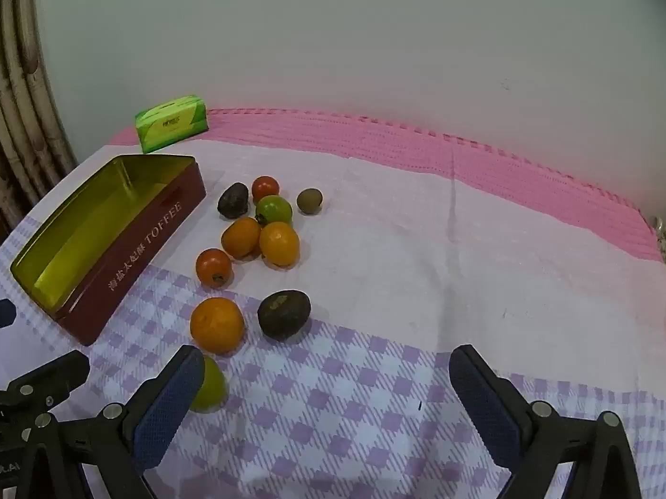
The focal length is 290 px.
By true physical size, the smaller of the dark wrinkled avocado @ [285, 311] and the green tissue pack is the dark wrinkled avocado.
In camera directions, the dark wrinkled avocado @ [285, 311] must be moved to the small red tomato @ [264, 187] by 38mm to the left, 111mm up and 105mm forward.
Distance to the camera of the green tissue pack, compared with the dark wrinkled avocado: farther.
